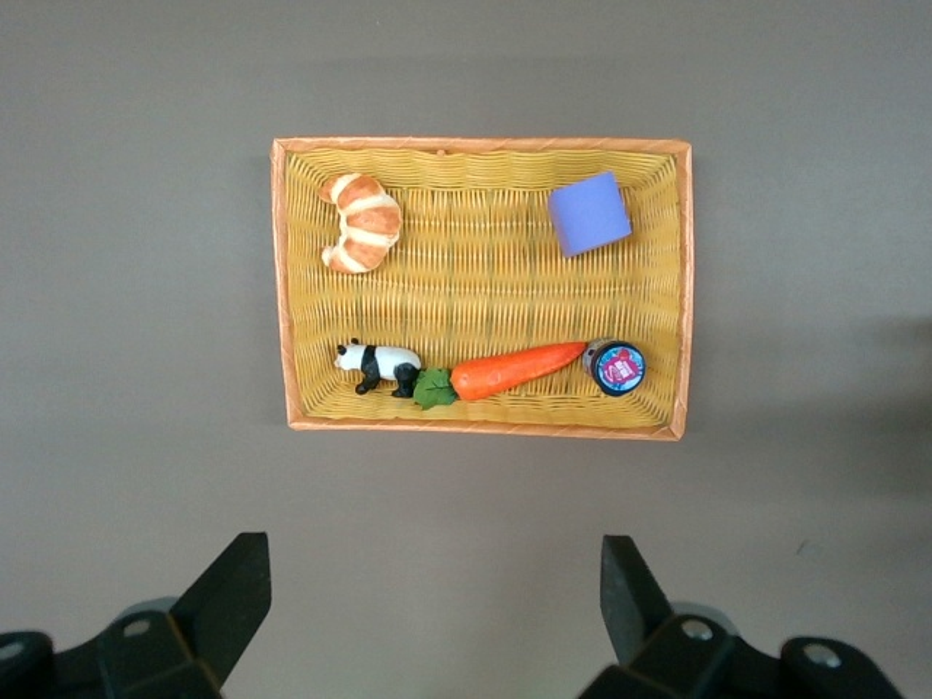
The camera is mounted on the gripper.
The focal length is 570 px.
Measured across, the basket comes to twenty-eight centimetres.
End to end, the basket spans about thirty-nine centimetres.
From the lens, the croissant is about fifty-four centimetres away.
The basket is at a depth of fifty-nine centimetres.
